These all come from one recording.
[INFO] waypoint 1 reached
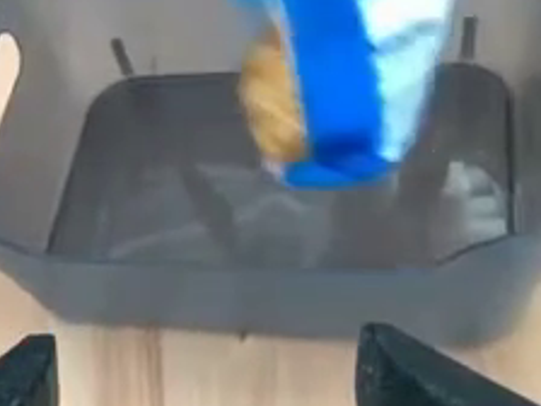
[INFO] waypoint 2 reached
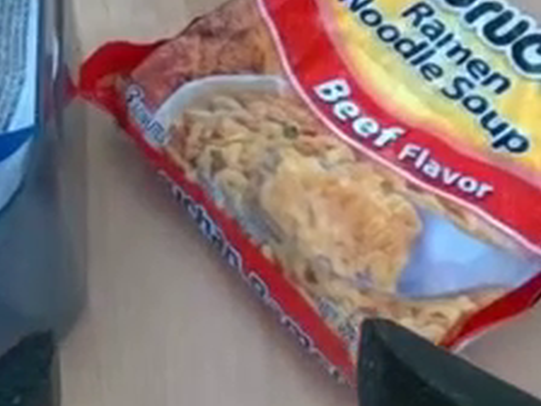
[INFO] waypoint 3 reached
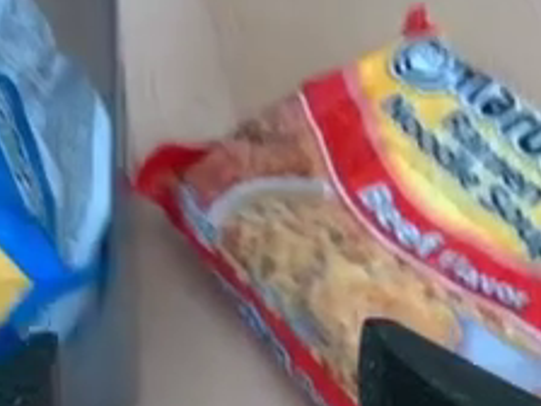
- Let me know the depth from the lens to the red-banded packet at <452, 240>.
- Somewhere near 22.7 centimeters.
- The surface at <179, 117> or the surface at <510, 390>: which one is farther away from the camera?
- Farther: the surface at <179, 117>
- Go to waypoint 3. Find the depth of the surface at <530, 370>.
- Close to 20.7 centimeters.
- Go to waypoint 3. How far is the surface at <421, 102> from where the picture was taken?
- It's about 25.4 centimeters away.
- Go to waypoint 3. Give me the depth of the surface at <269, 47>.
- It's roughly 30.7 centimeters from the lens.
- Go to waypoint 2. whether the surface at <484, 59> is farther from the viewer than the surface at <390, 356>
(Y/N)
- Y
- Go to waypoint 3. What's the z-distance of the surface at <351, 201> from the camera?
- The surface at <351, 201> sits about 23.4 centimeters away.
